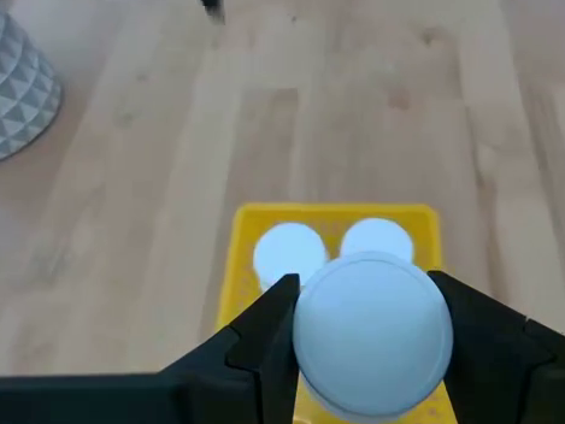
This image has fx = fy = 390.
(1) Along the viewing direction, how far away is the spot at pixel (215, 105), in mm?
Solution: about 347 mm
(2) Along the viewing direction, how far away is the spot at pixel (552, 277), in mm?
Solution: about 234 mm
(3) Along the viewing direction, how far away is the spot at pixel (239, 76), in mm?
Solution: about 360 mm
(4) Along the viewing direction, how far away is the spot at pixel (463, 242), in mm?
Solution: about 254 mm
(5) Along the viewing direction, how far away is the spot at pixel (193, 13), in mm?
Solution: about 412 mm
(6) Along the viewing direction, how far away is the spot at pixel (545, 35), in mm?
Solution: about 332 mm
